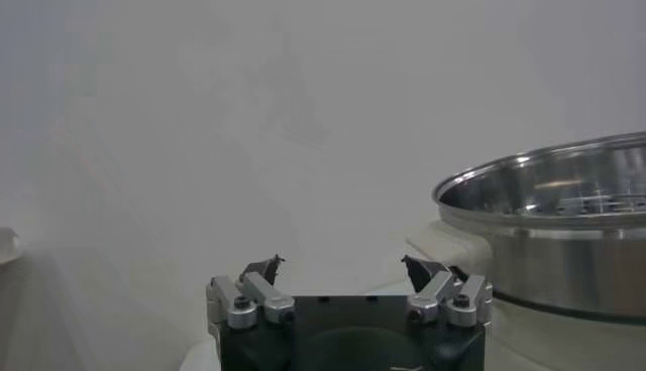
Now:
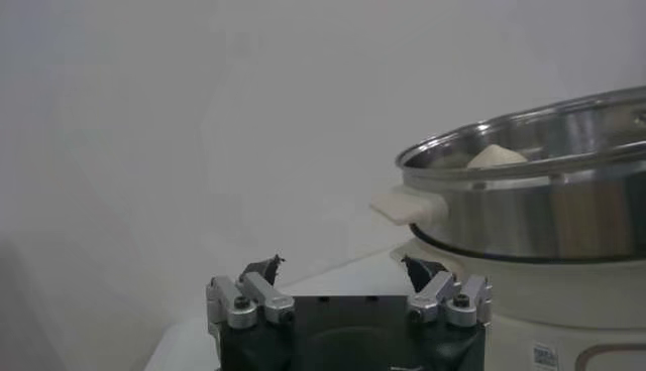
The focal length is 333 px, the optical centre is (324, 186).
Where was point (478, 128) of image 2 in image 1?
[517, 160]
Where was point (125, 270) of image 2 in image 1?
[158, 285]
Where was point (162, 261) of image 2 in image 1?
[192, 278]
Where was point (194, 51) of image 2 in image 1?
[232, 77]
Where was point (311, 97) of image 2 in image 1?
[343, 121]
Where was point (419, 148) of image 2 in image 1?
[455, 180]
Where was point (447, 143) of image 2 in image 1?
[484, 175]
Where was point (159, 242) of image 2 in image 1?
[191, 259]
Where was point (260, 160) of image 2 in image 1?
[292, 182]
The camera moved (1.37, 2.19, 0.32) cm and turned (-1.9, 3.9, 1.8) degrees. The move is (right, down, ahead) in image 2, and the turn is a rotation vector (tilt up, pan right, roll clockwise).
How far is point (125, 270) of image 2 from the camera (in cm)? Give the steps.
Match in image 1: (158, 285)
Lens distortion: small
Without the rotation = (158, 285) rotated by (1.9, -3.9, -1.8) degrees = (134, 282)
Parallax in y = 282 - 270 = 12 px
Pixels from centre = 282 - 186 = 96 px
Depth = (focal length * move down - pixels from centre * move ahead) / parallax = (333 * 2.19 - 96 * 0.32) / 12 = (729.27 - 30.72) / 12 = 698.55 / 12 = 58.2 cm
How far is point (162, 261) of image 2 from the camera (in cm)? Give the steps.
Match in image 1: (192, 278)
Lens distortion: small
Without the rotation = (192, 278) rotated by (1.9, -3.9, -1.8) degrees = (169, 273)
Parallax in y = 273 - 261 = 12 px
Pixels from centre = 273 - 186 = 87 px
Depth = (focal length * move down - pixels from centre * move ahead) / parallax = (333 * 2.19 - 87 * 0.32) / 12 = (729.27 - 27.84) / 12 = 701.43 / 12 = 58.5 cm
